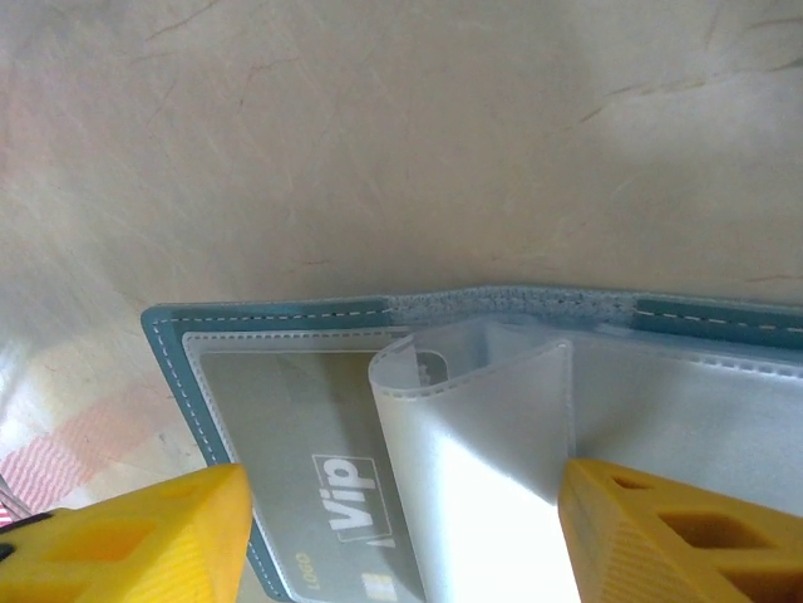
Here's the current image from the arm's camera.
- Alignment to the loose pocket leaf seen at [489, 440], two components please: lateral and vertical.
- Right by 0.6 inches; up by 0.6 inches
